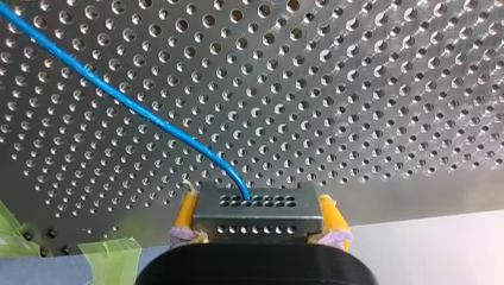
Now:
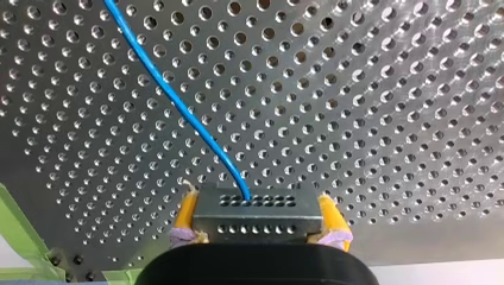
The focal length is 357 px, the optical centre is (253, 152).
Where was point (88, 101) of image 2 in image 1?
[47, 64]
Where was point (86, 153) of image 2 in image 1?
[50, 121]
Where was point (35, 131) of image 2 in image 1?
out of view
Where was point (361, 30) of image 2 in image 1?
out of view
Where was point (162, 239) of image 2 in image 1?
[136, 208]
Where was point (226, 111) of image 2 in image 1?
[192, 70]
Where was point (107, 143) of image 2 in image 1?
[71, 108]
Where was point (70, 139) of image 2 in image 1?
[32, 106]
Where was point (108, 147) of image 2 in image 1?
[72, 113]
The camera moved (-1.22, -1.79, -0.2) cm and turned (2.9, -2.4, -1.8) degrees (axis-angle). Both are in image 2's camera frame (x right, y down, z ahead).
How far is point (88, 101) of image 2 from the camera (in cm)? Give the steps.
Match in image 1: (47, 64)
Lens distortion: small
With the camera's turn undone = (47, 64) rotated by (-2.9, 2.4, 1.8) degrees = (71, 79)
Parallax in y = 79 - 101 = -22 px
Pixels from centre = 79 - 152 = -73 px
Depth = (focal length * move down - pixels from centre * move ahead) / parallax = (357 * (-1.79) - (-73) * (-0.2)) / (-22) = (-639.03 - 14.6) / (-22) = -653.63 / (-22) = 29.7 cm
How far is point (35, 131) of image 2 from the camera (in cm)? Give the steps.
Match in image 1: out of view, so can't triangulate
Estimated depth ~ 31.2 cm
